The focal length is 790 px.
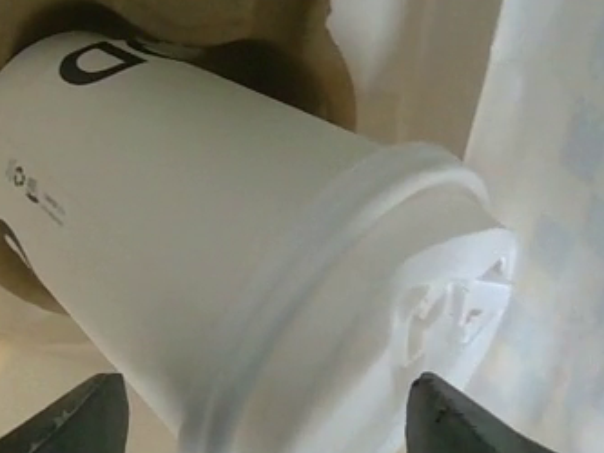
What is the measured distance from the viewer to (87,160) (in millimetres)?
190

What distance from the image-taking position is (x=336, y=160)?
166 millimetres

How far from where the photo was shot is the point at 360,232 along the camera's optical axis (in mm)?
154

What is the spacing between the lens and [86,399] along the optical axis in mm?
124

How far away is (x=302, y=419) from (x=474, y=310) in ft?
0.16

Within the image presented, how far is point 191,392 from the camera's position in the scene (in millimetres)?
157

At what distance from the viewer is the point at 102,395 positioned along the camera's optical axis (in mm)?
129

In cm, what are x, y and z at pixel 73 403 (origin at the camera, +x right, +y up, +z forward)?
(-3.7, -2.9, 12.4)

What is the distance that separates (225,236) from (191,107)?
4.6 cm

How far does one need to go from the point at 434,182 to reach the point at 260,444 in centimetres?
6.4

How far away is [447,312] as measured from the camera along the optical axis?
0.551 ft

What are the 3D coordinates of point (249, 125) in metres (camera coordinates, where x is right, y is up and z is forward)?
(-0.012, 0.023, 0.183)

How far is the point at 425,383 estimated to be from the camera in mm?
137
